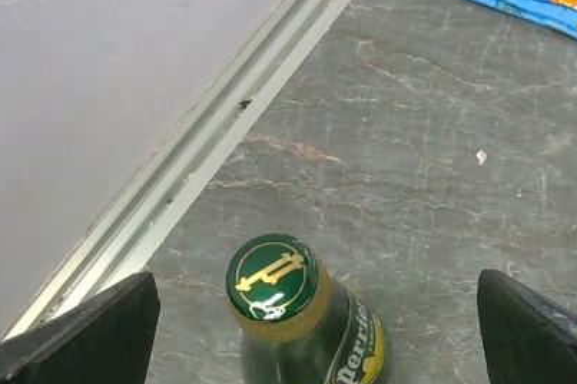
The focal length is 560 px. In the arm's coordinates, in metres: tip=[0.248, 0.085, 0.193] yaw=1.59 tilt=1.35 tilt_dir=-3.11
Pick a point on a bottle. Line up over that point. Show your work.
Bottle: pixel (317, 350)
Going straight down, the gripper lands at: (314, 284)
Error right in the picture: about -0.003 m
Error up in the picture: about -0.006 m
Picture right, in the arm's axes = (cos(yaw), sin(yaw)) = (cos(1.59), sin(1.59)) = (-0.019, 1.000)
Picture up, in the arm's axes = (-sin(yaw), cos(yaw)) = (-1.000, -0.019)
Move = error right * picture right + error up * picture up = -0.003 * (-0.019, 1.000) + (-0.006) * (-1.000, -0.019) = (0.006, -0.003) m
New position = tip + move = (0.248, 0.085) + (0.006, -0.003) = (0.254, 0.082) m
Distance to move = sqrt(0.006^2 + (-0.003)^2) = 0.007 m
Lined up to begin with (within 0.02 m)? 0.007 < 0.02, so yes
